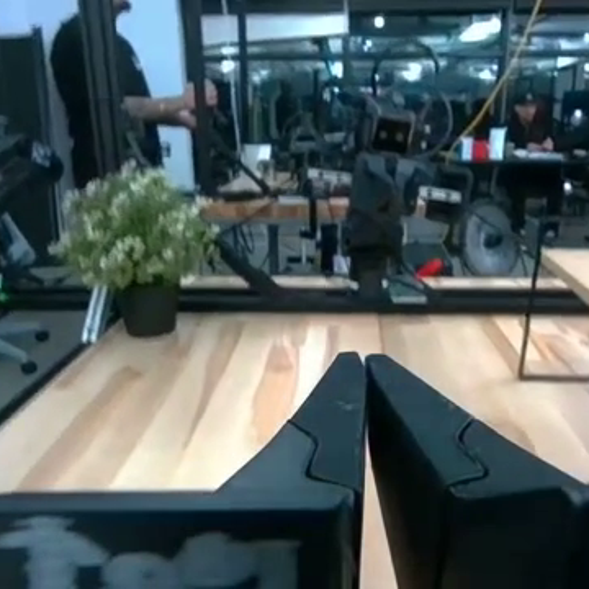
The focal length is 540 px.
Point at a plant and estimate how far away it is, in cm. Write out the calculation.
Location: (138, 234)
Edge pixels: (83, 188), (177, 282)
Span in the image = √((177 - 83)² + (282 - 188)²) = 133 px
True span ≈ 16.2 cm
Distance from the camera = focal length · true span / span in the image = 540 · 16.2 / 133 = 65.8 cm
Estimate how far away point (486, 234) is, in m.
3.541
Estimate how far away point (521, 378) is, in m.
0.591
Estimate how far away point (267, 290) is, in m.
0.797
